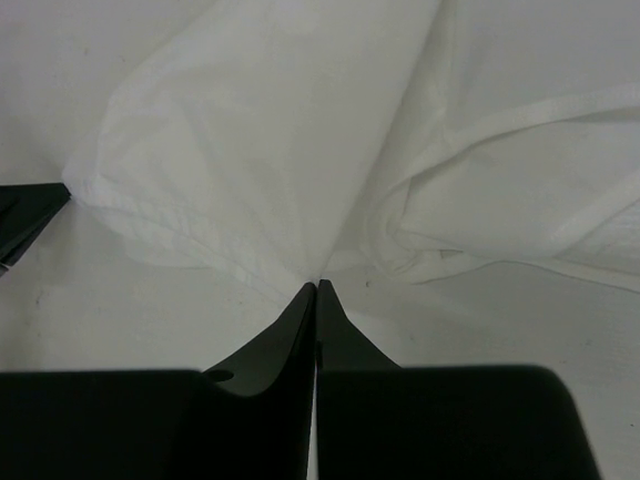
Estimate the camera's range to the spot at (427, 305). 20.4 centimeters
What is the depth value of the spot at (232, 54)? 25.5 centimeters
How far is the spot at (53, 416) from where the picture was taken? 3.3 centimeters
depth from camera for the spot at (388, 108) 20.2 centimeters
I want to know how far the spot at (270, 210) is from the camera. 24.8 centimeters
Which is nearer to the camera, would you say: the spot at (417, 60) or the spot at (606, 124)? The spot at (606, 124)
